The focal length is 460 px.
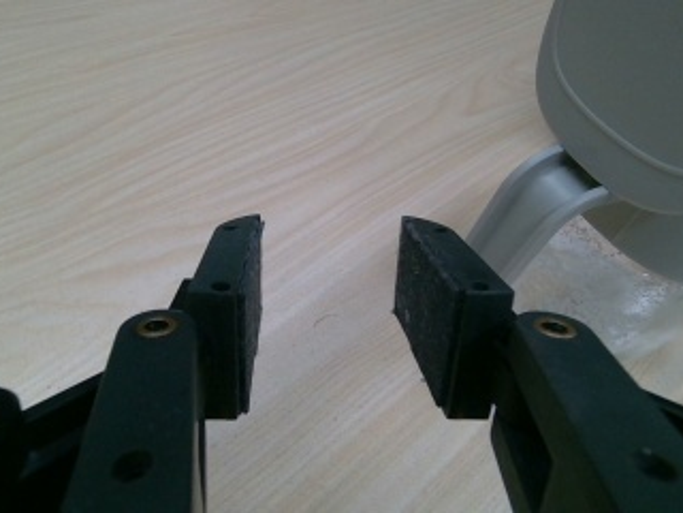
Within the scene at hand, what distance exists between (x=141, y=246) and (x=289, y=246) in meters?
0.07

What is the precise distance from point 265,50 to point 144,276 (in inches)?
8.62

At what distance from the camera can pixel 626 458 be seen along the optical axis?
0.05 metres

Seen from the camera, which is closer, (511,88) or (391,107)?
(391,107)

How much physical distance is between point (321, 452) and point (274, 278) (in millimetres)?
78

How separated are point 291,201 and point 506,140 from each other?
0.527ft

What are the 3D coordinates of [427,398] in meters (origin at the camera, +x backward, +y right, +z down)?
(-0.186, 0.034, 0.056)

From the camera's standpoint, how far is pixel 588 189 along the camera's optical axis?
14.1 cm

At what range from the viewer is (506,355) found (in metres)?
0.08

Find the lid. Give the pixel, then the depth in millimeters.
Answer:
(658, 97), 116 millimeters

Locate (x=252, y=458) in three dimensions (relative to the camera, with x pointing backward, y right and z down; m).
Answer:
(-0.159, -0.031, 0.070)

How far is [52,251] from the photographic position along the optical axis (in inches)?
7.72

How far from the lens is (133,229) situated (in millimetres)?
212

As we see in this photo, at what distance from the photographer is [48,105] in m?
0.26

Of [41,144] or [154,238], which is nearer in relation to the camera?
[154,238]

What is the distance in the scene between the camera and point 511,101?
0.35 metres

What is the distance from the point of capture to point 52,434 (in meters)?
0.06

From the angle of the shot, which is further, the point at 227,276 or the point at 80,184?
the point at 80,184
